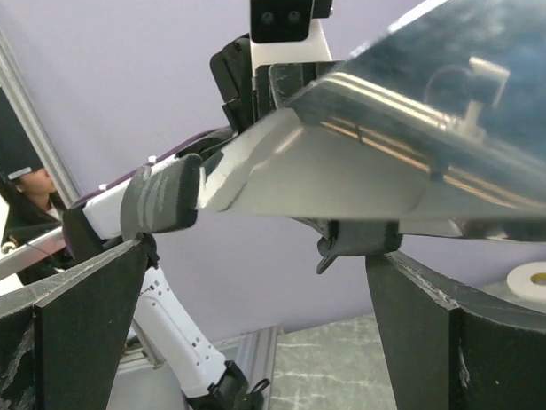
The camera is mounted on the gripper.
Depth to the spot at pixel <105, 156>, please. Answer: ~78.1 cm
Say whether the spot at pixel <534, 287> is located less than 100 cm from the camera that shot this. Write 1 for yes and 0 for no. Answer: 1
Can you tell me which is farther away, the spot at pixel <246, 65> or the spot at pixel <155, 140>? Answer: the spot at pixel <155, 140>
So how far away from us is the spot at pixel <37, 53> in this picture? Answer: ~72.1 cm
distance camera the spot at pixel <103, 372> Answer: ~11.4 cm
